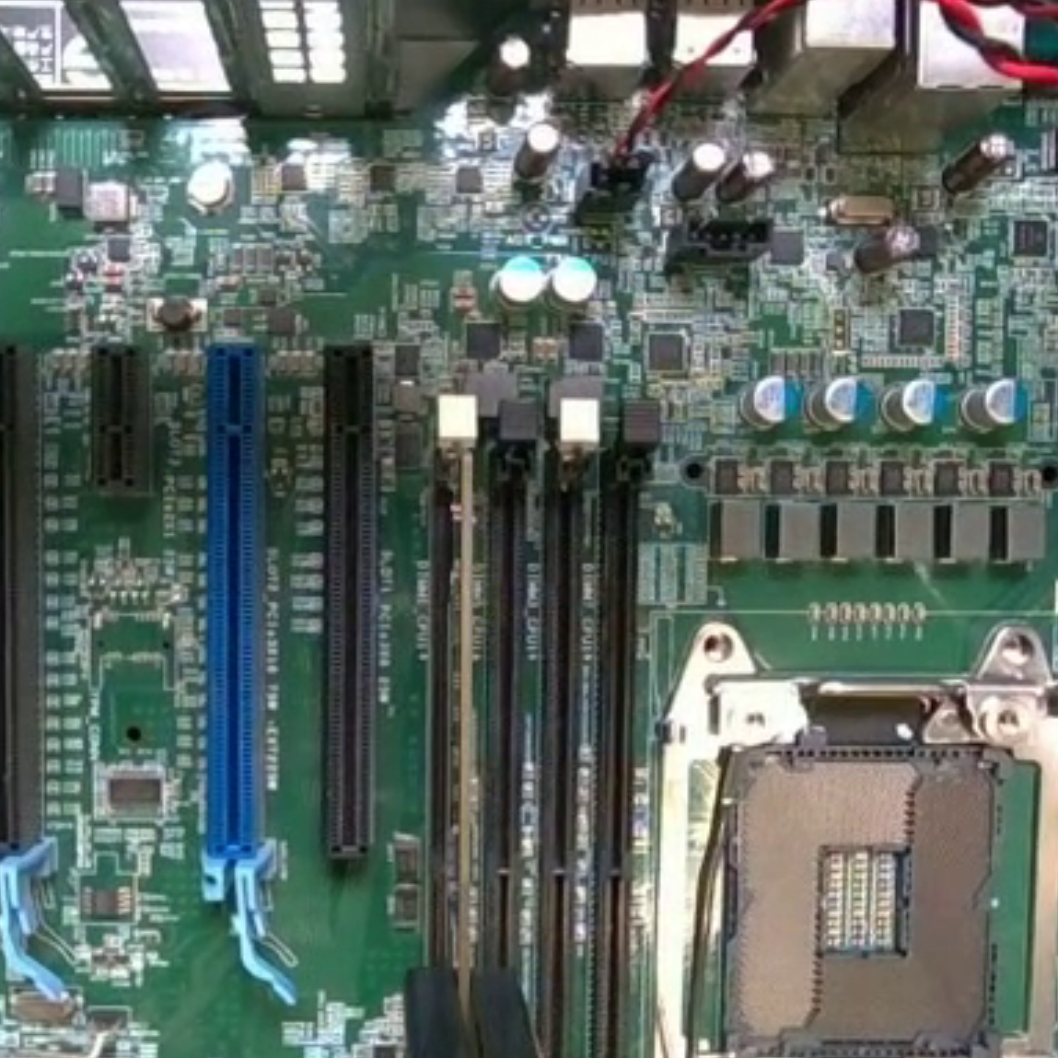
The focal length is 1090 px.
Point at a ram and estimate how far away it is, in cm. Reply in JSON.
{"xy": [457, 744], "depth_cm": 20.1}
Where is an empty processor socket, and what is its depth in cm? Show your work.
Location: (866, 899)
Opposite edges: (860, 752), (860, 1053)
Size in pixels = 1053 - 752 = 301 px
Physical size ≈ 5.7 cm
Distance from the camera = focal length × physical size / size in pixels = 1090 × 5.7 / 301 = 20.6 cm
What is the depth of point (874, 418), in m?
0.200
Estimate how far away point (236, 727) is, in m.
0.197
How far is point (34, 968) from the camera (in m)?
0.186
